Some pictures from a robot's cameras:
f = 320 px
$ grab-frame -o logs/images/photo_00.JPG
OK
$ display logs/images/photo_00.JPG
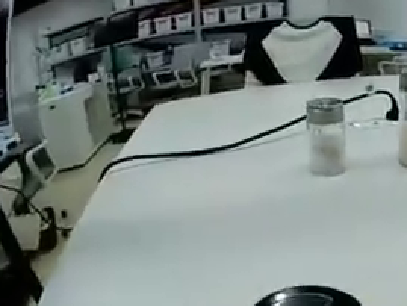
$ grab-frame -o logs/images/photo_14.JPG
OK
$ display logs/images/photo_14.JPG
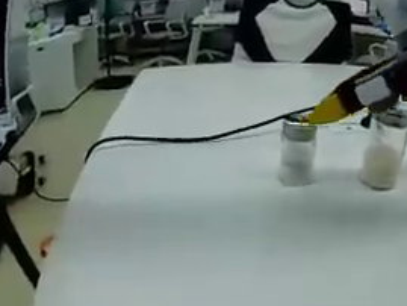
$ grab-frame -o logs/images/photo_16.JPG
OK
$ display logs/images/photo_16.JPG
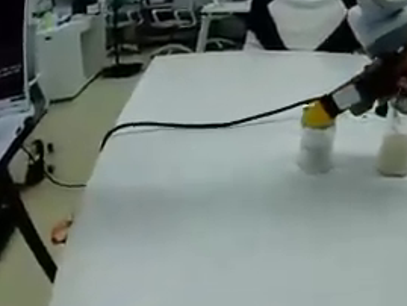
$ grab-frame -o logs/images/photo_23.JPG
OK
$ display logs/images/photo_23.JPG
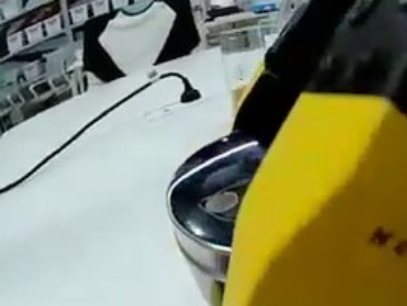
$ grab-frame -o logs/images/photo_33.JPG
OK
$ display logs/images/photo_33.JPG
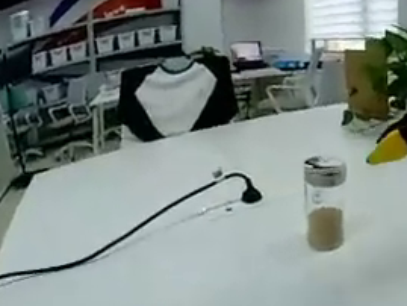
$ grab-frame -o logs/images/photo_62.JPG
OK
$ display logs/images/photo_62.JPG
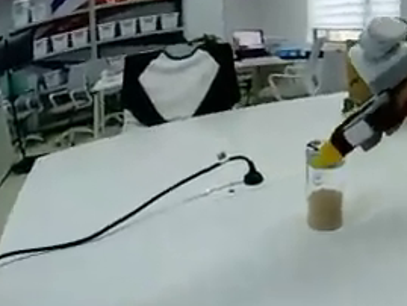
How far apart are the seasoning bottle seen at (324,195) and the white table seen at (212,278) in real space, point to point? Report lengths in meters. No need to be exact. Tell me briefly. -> ~0.2 m
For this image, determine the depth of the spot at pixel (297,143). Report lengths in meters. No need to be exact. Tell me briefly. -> 0.8 m or so.
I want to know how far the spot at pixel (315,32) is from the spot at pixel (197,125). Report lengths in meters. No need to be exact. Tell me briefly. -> Roughly 3.5 m in a straight line.
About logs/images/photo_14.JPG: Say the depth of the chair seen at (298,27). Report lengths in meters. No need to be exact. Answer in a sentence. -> The depth is 1.2 m.
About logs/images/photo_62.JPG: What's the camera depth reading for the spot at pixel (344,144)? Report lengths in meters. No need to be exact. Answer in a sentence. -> I'd estimate 0.3 m.
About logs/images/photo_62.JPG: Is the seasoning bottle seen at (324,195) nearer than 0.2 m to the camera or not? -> No.
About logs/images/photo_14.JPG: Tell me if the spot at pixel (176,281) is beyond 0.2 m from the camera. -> Yes.
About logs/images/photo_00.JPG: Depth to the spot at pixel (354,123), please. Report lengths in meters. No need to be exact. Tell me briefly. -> Depth: 0.5 m.
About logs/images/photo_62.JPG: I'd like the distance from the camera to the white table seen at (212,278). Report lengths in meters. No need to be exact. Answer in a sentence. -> It's 0.4 m away.
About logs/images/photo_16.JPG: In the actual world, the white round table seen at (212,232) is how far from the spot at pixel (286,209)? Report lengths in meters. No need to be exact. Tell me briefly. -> Looks like 0.1 m.
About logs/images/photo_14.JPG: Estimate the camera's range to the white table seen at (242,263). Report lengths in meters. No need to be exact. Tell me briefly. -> 0.3 m or so.
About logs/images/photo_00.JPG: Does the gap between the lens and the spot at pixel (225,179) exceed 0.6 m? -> No.
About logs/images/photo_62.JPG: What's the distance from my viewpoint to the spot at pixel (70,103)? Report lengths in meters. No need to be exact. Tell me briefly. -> Roughly 4.0 m.
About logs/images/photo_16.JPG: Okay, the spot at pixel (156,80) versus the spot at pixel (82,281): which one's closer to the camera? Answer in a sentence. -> The spot at pixel (82,281) is closer to the camera.
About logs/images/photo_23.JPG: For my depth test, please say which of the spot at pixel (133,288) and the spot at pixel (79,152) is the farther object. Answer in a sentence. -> The spot at pixel (79,152) sits farther back.
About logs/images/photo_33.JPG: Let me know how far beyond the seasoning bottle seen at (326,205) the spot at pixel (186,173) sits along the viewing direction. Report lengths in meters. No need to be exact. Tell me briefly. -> Roughly 0.4 m.
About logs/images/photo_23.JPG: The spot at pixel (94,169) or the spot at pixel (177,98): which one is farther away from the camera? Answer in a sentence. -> The spot at pixel (177,98), it's more distant.
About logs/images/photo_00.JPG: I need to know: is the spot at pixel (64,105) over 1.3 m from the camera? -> Yes.
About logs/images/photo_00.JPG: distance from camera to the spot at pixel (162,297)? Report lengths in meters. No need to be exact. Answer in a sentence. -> It's 0.2 m away.
